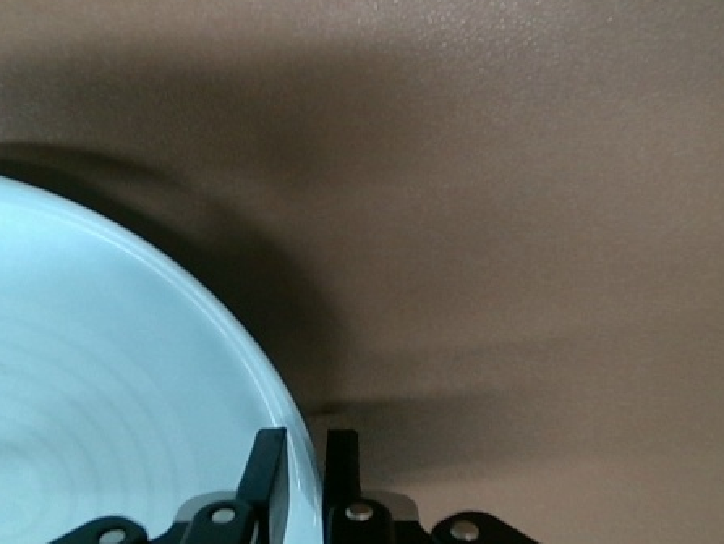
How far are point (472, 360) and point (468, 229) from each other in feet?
0.113

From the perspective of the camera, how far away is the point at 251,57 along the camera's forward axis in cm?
13.6

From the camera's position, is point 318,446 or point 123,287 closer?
point 123,287

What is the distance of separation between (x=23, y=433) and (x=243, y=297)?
64 millimetres

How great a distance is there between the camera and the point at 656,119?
0.468 ft

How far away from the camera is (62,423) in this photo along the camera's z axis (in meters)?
0.154

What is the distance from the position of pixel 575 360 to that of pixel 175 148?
4.40 inches

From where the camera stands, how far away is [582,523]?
0.178 m

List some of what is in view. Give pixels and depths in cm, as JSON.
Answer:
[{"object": "plate", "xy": [4, 399], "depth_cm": 15.2}]

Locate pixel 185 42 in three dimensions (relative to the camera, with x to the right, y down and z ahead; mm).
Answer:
(-39, -51, 135)

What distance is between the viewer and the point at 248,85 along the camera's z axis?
138 millimetres

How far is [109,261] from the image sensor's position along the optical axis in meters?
0.140

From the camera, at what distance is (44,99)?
138mm

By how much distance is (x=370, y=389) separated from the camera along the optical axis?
0.537 feet

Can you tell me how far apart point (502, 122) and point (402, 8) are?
34mm

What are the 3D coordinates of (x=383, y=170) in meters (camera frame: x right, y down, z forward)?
(0.005, -0.024, 0.145)

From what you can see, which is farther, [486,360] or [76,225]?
[486,360]

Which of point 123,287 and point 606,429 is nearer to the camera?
point 123,287
